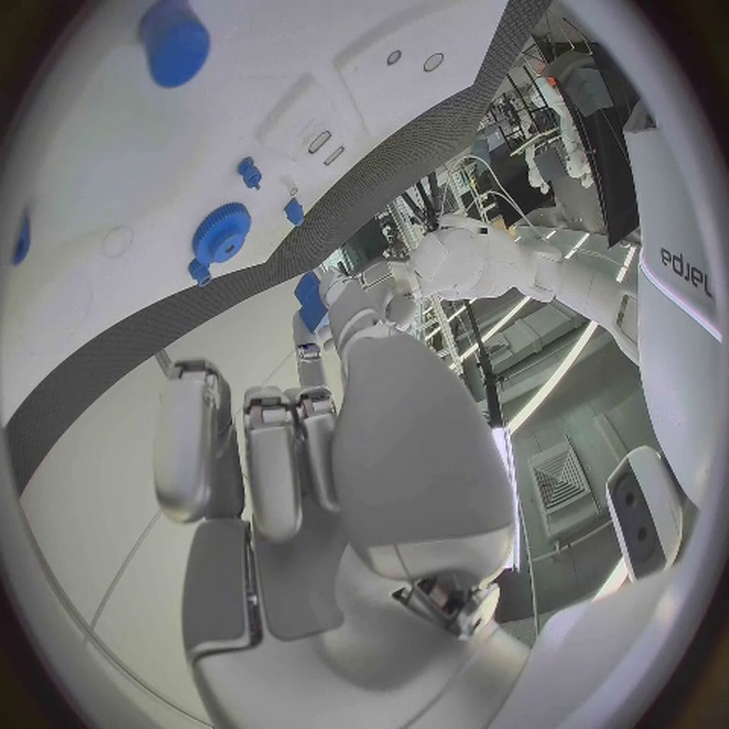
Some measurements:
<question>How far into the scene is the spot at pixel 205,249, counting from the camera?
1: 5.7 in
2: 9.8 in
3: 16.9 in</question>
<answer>1</answer>
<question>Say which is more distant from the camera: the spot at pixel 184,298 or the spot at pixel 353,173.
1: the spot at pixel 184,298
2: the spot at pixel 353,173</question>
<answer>2</answer>
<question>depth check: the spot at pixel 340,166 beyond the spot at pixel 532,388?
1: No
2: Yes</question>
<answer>1</answer>
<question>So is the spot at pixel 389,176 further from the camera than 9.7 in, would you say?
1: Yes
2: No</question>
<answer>1</answer>
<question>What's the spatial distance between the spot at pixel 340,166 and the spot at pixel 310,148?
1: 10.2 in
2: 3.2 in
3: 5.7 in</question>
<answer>2</answer>
